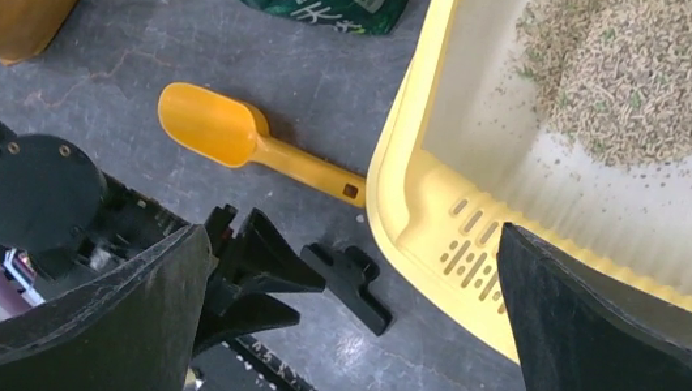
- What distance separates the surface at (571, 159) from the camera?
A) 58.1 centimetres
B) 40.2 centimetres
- B
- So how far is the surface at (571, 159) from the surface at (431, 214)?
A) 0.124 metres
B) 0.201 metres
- A
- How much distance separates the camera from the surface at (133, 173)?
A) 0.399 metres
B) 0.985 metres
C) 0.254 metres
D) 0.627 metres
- D
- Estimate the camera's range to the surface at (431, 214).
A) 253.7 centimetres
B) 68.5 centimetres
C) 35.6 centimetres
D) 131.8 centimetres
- C
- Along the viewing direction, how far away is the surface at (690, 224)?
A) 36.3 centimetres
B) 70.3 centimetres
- A
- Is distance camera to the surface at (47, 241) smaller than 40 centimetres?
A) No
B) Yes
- B
